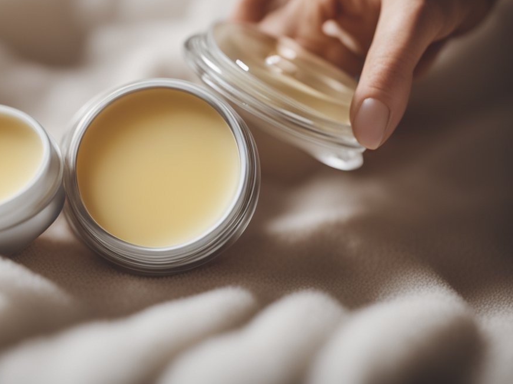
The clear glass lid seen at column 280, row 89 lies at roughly 29.4 cm from the camera.
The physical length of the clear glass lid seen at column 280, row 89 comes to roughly 7.8 cm.
